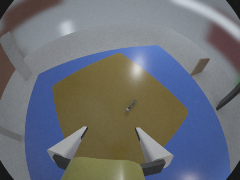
Input: What's the range from the camera to the bolt located at (131, 105)?
Output: about 240 mm
Input: What's the additional depth of the spot at pixel (192, 56) compared with the spot at pixel (83, 86)?
Output: about 1452 mm
Input: What distance separates the spot at pixel (185, 104) from the camera?
Output: about 241 mm
Input: Tell me how far into the scene the spot at pixel (101, 77) sits, measured from the camera.
Output: about 316 mm
Input: Work out how far the spot at pixel (161, 110) is from the camera's viewpoint.
Output: about 234 mm
Input: Give the 3D distance separating the bolt located at (131, 105) and the spot at pixel (192, 56).
Output: about 2737 mm
